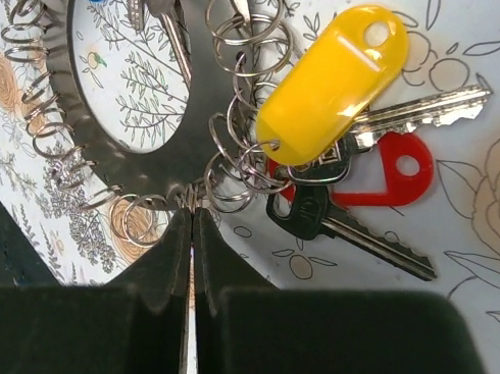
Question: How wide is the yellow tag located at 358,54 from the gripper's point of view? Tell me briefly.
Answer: 0.021 metres or so.

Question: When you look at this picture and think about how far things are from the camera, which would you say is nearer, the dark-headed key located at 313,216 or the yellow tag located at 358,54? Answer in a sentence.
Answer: The closer one is the yellow tag.

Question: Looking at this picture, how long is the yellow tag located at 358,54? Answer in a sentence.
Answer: It's about 0.049 metres long.

